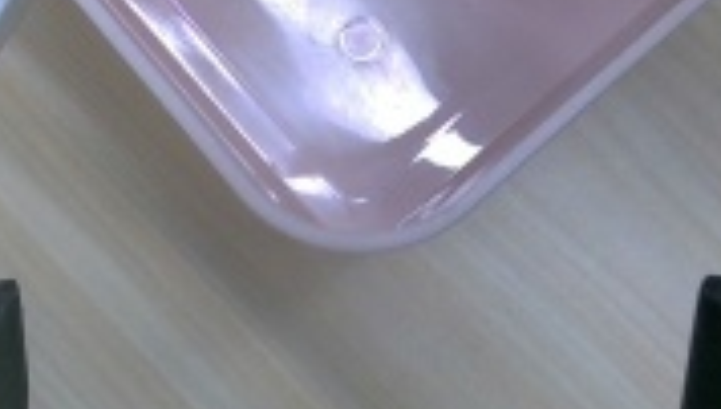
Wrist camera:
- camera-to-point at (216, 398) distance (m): 0.27
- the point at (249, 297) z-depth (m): 0.27
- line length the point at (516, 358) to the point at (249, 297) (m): 0.08
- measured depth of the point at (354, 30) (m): 0.28
